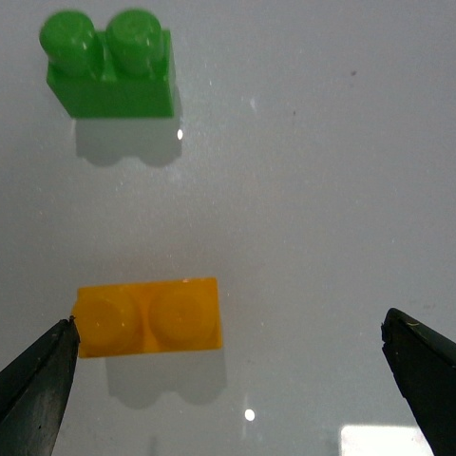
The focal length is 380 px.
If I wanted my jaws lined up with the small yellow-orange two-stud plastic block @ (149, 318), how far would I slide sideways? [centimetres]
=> Left 2.3 cm.
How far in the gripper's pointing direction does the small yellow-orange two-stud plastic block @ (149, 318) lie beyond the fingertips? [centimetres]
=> Roughly 4.0 cm.
